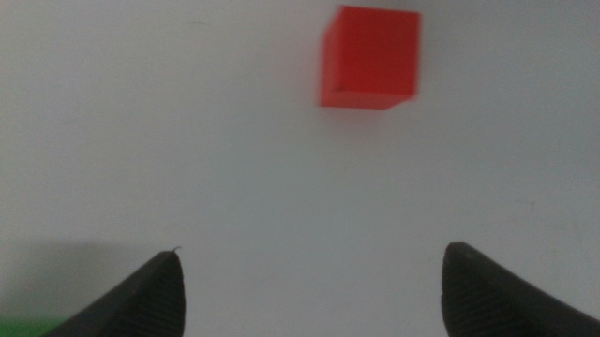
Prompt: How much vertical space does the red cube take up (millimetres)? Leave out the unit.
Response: 63

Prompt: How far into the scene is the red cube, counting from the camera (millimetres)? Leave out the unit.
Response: 233

